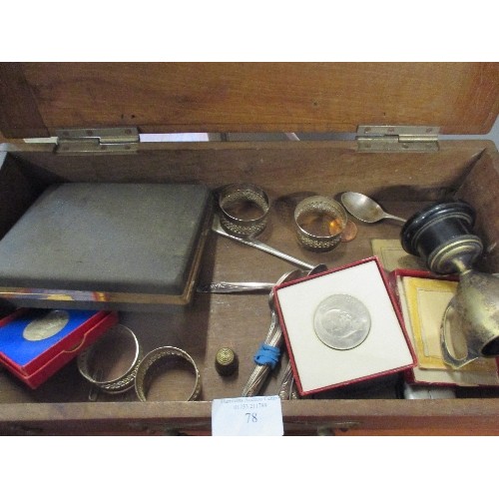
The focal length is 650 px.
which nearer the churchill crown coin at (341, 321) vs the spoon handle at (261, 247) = the churchill crown coin
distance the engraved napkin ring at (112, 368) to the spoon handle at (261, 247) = 0.150 m
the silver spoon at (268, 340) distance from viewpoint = 0.471 m
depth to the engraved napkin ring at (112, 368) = 0.475 m
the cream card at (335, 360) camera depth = 0.439 m
